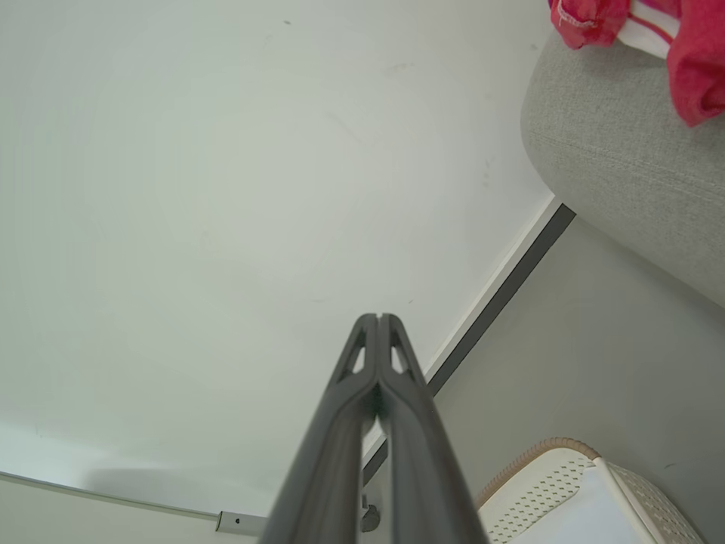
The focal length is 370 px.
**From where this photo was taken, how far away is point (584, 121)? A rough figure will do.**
28 centimetres.

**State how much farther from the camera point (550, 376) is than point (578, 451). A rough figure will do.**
24 centimetres.

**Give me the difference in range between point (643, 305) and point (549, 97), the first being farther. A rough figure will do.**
18 centimetres.

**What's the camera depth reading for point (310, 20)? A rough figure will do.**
54 centimetres.

